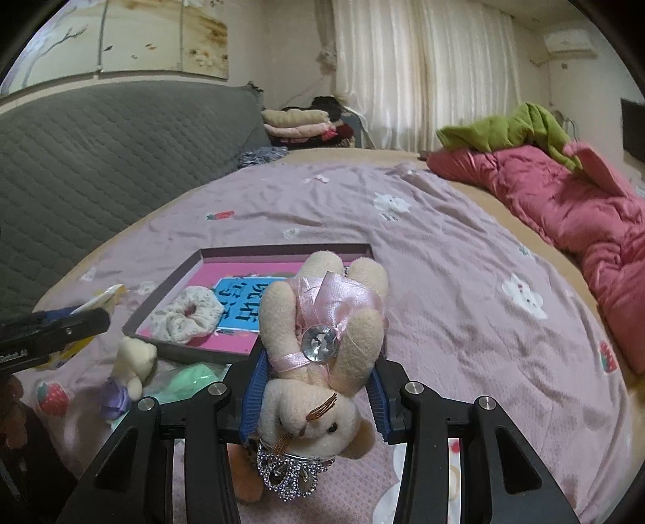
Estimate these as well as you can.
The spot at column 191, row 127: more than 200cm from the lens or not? Nope.
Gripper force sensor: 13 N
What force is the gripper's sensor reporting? The gripper's force sensor reports 13 N.
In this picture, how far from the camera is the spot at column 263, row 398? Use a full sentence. The picture puts the spot at column 263, row 398 at a depth of 9.2cm.
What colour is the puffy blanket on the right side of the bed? Pink
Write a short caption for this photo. A robot gripper holds a cream plush toy upside down over a bed with a patterned cover.
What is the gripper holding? A cream plush toy, upside down
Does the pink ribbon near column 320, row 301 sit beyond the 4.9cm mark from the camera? Yep.
